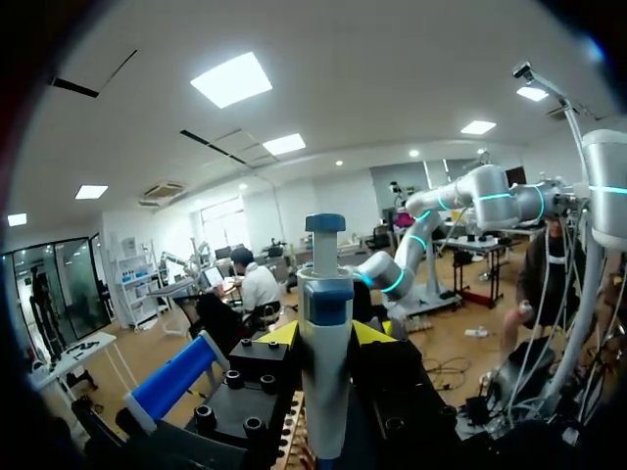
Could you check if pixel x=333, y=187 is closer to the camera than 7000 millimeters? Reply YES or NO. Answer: YES
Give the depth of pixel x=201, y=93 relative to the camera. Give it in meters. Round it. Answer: ~1.27 meters
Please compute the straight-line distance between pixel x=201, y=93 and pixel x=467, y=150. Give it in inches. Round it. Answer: ~229 inches
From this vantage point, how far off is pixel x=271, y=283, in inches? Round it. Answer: ~80 inches
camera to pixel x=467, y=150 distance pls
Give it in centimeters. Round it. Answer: ~413 centimeters
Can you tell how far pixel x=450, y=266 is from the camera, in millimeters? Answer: ~3571 millimeters
